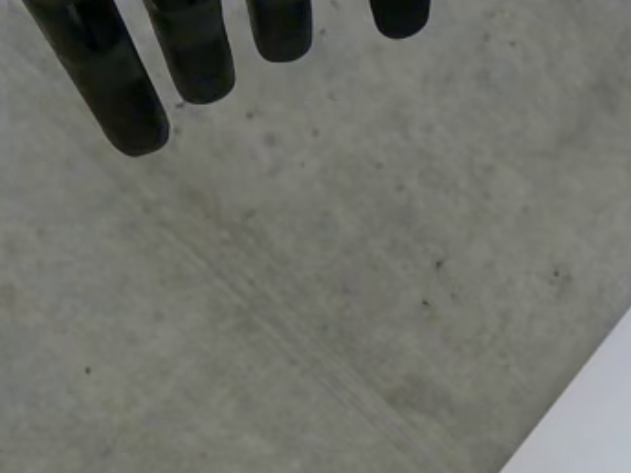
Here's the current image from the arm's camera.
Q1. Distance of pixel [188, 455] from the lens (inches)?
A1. Approx. 23.3 in

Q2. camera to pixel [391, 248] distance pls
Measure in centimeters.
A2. Approx. 65.4 cm

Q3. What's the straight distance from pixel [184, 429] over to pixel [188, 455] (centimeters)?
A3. Approx. 2.1 cm

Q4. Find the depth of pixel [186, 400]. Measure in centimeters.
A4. Approx. 60.1 cm

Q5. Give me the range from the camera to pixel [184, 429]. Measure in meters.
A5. Approx. 0.595 m

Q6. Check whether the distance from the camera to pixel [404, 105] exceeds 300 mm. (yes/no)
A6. Yes

